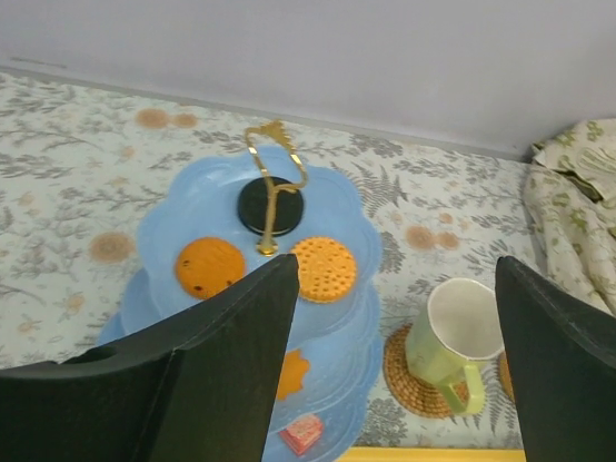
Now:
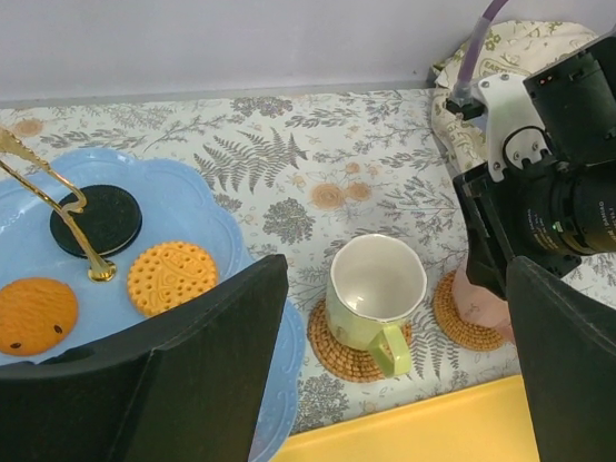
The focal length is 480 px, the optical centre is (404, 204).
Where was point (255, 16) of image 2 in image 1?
[393, 68]
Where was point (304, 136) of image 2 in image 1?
[407, 180]
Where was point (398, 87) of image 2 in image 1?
[497, 156]
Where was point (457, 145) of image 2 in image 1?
[547, 219]
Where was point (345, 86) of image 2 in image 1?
[450, 144]
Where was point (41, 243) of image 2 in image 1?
[225, 213]
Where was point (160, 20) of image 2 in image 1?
[316, 56]
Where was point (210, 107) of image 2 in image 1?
[332, 136]
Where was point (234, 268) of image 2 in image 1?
[369, 272]
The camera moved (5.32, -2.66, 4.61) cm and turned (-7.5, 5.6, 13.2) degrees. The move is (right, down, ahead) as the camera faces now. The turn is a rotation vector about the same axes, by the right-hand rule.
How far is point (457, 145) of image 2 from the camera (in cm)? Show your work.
In image 1: (547, 219)
Lens distortion: small
Corrected for the turn = (547, 219) rotated by (7.5, -5.6, -13.2) degrees = (491, 130)
Parallax in x = 491 − 457 = 34 px
Pixels from centre = 491 − 404 = 87 px
Depth = (focal length × move right − pixels from centre × move ahead) ÷ parallax = (480 × 5.32 − 87 × 4.61) ÷ 34 = (2553.6 − 401.07) ÷ 34 = 2152.53 ÷ 34 = 63.3 cm
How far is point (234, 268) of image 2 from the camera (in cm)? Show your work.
In image 1: (369, 272)
Lens distortion: small
Corrected for the turn = (369, 272) rotated by (7.5, -5.6, -13.2) degrees = (332, 221)
Parallax in x = 332 − 234 = 98 px
Pixels from centre = 332 − 404 = -72 px
Depth = (focal length × move right − pixels from centre × move ahead) ÷ parallax = (480 × 5.32 − (-72) × 4.61) ÷ 98 = (2553.6 − (-331.92)) ÷ 98 = 2885.52 ÷ 98 = 29.4 cm
